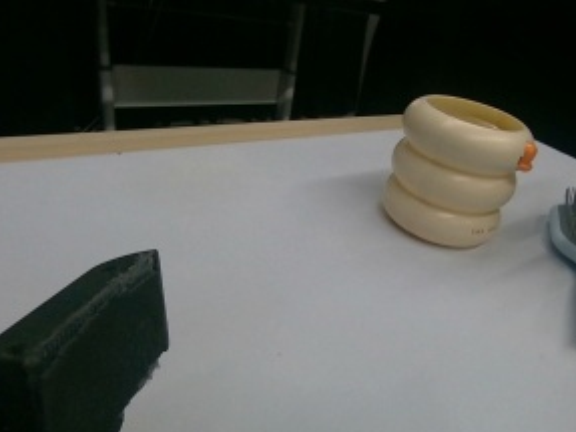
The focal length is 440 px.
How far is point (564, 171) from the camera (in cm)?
58.0
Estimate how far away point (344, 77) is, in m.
2.379
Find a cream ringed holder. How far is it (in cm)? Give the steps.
Position in the image: (456, 171)
Opposite edges: (392, 155), (514, 189)
Apparent size = sqrt((514 - 392)^2 + (189 - 155)^2) = 127 px
Physical size: about 9.7 cm
Depth = focal length * physical size / apparent size = 440 * 9.7 / 127 = 33.6 cm
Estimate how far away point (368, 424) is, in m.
0.206
